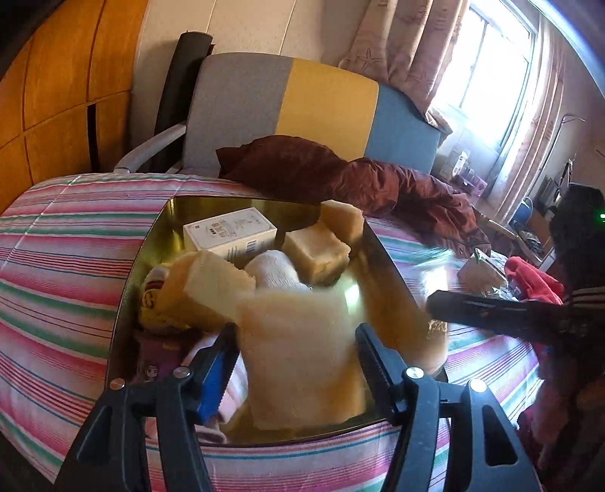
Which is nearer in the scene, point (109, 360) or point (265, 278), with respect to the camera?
point (109, 360)

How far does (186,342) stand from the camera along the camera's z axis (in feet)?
0.546

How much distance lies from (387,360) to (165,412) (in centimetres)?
8.3

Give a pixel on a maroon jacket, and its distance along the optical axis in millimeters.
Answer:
(360, 177), 358 millimeters

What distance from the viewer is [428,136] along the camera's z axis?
32.49 inches

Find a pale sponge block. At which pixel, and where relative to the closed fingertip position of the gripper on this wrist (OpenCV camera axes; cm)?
[298, 347], offset (0.1, 0.3, -3.0)

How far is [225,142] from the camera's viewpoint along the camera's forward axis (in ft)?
2.641

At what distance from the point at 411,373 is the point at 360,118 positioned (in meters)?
0.970

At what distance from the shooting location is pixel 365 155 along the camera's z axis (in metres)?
0.862

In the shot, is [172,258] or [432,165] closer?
[172,258]

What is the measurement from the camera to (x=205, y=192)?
37.5 cm

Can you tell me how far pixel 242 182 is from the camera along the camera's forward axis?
416mm

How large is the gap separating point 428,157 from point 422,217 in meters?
0.678

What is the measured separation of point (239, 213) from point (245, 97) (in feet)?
2.451

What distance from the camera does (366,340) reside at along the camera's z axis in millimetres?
98

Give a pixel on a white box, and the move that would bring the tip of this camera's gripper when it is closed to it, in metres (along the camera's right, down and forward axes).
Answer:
[230, 231], offset (-0.070, -0.070, 0.106)

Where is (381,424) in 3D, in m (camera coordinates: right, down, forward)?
(0.080, 0.151, 0.172)

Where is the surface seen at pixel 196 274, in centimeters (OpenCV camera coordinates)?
(-6.5, 0.6, 14.1)

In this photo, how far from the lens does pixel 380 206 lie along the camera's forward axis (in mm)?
429

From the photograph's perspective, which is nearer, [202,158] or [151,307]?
[151,307]

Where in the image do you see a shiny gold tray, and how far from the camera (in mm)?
(382, 265), 273 mm

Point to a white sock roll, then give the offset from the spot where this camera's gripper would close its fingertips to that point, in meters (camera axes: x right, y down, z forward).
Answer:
[276,271], offset (-0.020, -0.029, 0.089)
